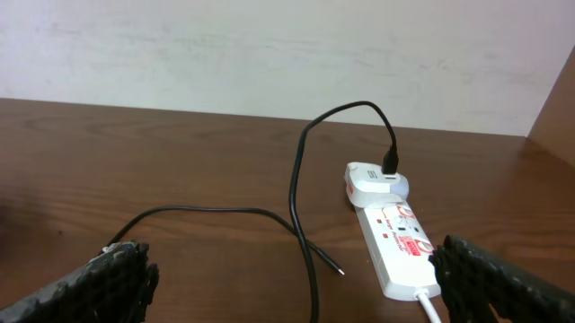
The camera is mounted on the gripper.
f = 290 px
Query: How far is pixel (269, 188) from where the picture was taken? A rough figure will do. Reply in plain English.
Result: 39 centimetres.
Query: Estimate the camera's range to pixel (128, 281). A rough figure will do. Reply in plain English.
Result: Pixel (128, 281) sits about 8 centimetres away.
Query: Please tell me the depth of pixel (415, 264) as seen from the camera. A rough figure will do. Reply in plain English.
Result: About 27 centimetres.
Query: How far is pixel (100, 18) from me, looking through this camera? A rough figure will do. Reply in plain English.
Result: Roughly 51 centimetres from the viewpoint.
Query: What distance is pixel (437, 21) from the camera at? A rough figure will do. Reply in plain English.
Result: Somewhere near 52 centimetres.
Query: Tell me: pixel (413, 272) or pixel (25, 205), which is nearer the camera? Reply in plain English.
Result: Pixel (413, 272) is nearer.
